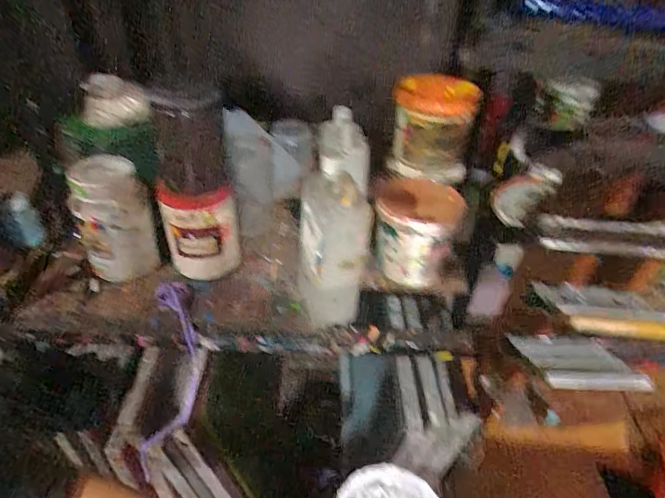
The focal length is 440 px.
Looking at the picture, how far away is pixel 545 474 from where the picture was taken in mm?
1129

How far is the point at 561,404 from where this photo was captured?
4.230 feet

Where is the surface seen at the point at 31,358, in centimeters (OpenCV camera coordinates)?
(-42.9, 15.6, 62.5)

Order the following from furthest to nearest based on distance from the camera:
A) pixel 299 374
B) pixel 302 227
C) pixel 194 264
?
pixel 299 374 → pixel 194 264 → pixel 302 227

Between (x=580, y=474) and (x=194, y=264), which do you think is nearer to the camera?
(x=194, y=264)

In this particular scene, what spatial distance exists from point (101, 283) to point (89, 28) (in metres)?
0.366

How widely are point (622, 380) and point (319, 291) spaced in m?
0.360

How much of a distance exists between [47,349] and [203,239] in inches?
10.88

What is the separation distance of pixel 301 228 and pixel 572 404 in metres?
1.132

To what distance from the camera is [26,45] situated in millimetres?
644

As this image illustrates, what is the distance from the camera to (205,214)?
0.597 metres

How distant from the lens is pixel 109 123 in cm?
68.0

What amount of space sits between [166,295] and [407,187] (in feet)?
1.321

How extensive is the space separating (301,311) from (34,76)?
53.6 cm

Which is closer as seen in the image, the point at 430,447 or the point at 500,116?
the point at 500,116

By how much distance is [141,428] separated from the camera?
2.158 feet

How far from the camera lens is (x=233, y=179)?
737mm

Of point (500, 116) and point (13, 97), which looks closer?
point (500, 116)

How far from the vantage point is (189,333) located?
61.0 cm

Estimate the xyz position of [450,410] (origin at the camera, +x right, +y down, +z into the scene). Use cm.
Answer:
(19.0, 26.0, 70.5)

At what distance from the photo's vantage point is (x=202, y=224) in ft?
1.981

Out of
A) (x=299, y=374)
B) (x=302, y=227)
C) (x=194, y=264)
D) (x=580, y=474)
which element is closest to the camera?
(x=302, y=227)

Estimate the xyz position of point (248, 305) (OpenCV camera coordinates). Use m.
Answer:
(-0.124, 0.084, 0.650)
